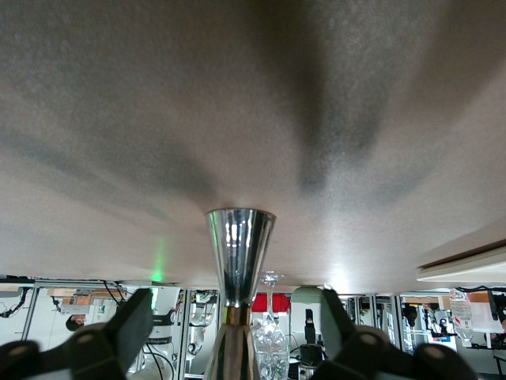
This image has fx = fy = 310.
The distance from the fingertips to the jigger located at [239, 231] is 4.3 centimeters.
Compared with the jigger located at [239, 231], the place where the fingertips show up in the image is lower.
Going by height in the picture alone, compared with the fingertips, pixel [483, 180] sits higher.
